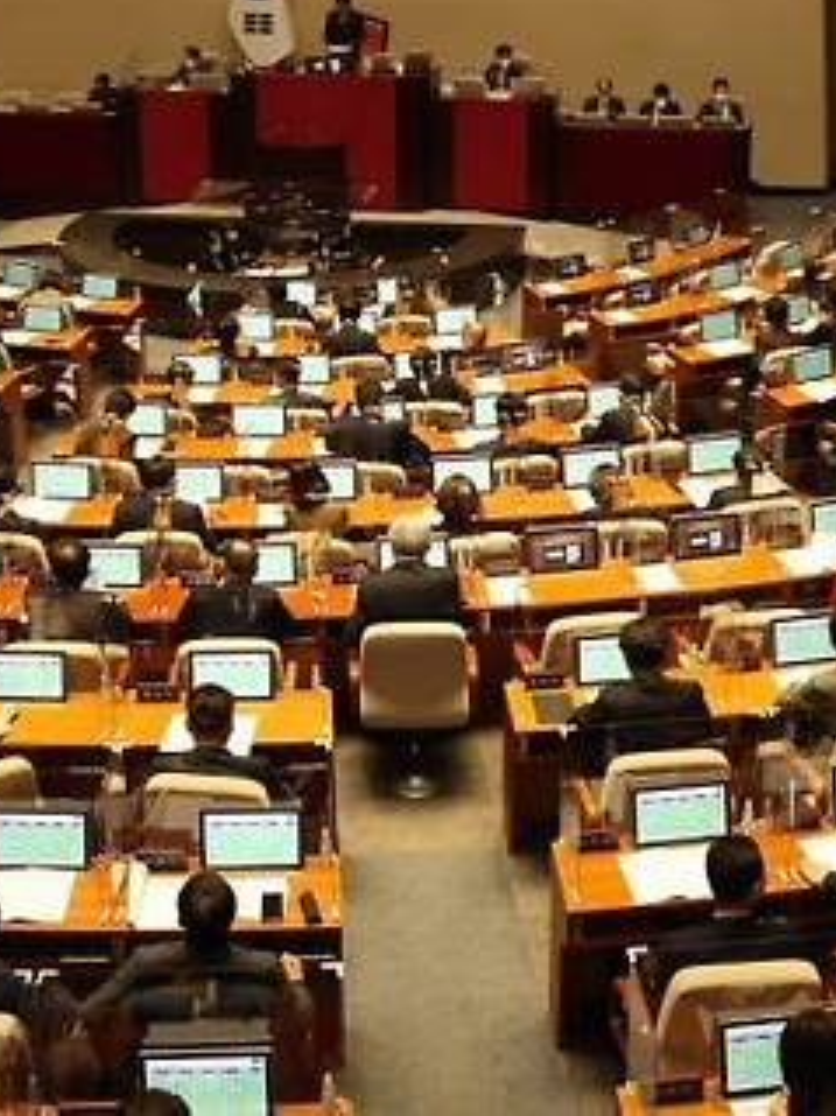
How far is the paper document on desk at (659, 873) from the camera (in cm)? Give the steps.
Edge pixels: (619, 872), (705, 864)
True size ≈ 31.3 cm
Apparent size = √((705 - 619)² + (872 - 864)²) = 86 px
Focal length ≈ 1910 px
Distance from the camera = focal length × true size / apparent size = 1910 × 31.3 / 86 = 695.2 cm
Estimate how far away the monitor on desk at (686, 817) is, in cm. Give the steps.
Edge pixels: (627, 820), (731, 808)
True size ≈ 38.4 cm
Apparent size = √((731 - 627)² + (820 - 808)²) = 105 px
Distance from the camera = focal length × true size / apparent size = 1910 × 38.4 / 105 = 698.5 cm
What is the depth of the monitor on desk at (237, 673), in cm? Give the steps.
Edge pixels: (185, 676), (279, 673)
True size ≈ 41.2 cm
Apparent size = √((279 - 185)² + (676 - 673)²) = 94 px
Distance from the camera = focal length × true size / apparent size = 1910 × 41.2 / 94 = 837.1 cm
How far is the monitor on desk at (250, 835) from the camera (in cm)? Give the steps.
Edge pixels: (197, 840), (302, 837)
True size ≈ 38.2 cm
Apparent size = √((302 - 197)² + (840 - 837)²) = 105 px
Distance from the camera = focal length × true size / apparent size = 1910 × 38.2 / 105 = 694.9 cm
